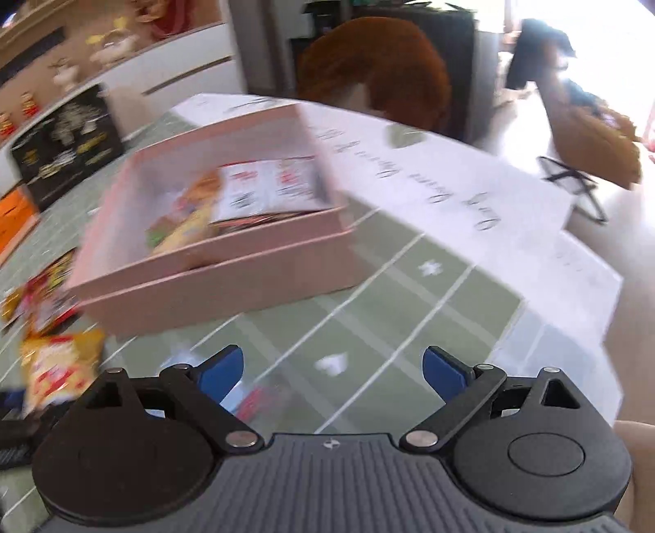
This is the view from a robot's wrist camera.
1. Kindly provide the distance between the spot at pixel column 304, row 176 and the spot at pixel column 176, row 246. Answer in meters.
0.121 meters
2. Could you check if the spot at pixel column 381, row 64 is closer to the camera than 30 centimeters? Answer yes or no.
No
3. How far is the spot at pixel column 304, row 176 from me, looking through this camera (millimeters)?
248 millimeters
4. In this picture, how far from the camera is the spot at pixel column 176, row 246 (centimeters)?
22.3 centimeters
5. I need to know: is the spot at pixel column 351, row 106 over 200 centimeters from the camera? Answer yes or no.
No
